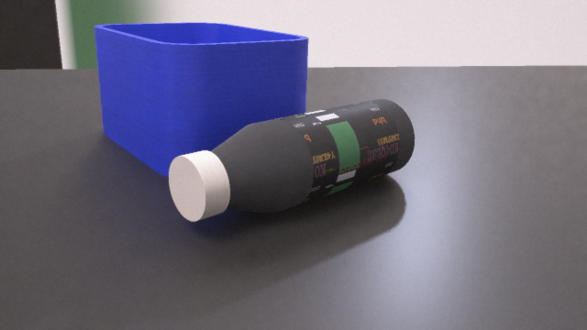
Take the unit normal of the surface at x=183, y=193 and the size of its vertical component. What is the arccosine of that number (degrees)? 90
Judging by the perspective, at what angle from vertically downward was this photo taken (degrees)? 71
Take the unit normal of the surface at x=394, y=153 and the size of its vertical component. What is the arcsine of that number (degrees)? 5
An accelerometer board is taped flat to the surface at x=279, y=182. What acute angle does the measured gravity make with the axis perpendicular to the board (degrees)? 90
